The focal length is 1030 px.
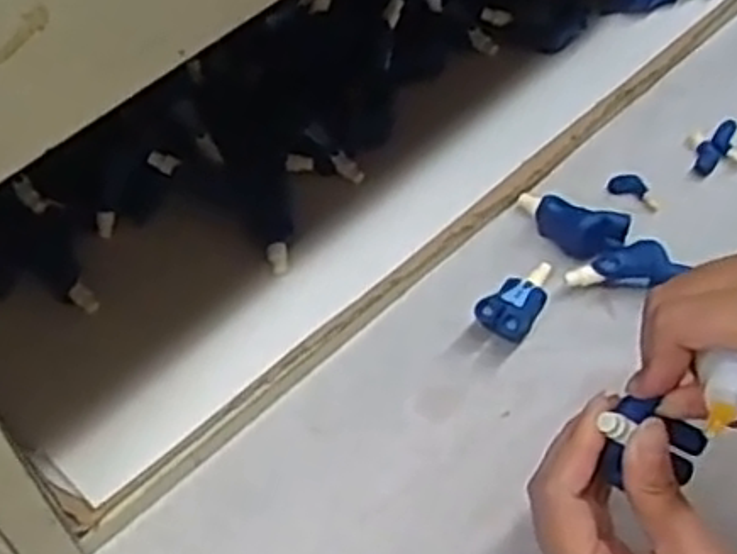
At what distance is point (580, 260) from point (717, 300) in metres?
0.173

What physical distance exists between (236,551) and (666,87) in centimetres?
34.1

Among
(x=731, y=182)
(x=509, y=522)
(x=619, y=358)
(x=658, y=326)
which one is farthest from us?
(x=731, y=182)

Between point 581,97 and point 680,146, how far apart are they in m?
0.059

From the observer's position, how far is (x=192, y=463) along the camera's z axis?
1.465 ft

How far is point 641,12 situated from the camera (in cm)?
59.4

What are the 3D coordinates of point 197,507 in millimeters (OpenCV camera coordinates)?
(-74, 100, 443)

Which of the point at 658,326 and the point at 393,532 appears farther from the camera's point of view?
the point at 393,532

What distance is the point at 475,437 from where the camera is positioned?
460 mm

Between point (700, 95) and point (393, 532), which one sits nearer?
point (393, 532)

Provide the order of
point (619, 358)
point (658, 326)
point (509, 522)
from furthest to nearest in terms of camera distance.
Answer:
point (619, 358)
point (509, 522)
point (658, 326)

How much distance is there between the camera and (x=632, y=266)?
0.491m

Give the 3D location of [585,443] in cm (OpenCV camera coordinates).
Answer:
(7.5, 5.8, 35.8)

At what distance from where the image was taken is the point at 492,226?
530 mm

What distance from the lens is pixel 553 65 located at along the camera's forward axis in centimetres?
57.3

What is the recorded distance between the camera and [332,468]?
452 mm

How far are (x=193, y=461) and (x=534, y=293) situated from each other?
6.95 inches

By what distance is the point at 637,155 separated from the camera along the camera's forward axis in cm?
54.9

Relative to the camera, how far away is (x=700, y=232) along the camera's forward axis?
0.534m

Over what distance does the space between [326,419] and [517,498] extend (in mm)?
93

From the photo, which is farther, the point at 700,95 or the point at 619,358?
the point at 700,95

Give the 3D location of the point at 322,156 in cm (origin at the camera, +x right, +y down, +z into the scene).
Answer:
(-2.3, -6.1, 52.9)

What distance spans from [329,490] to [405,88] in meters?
0.226
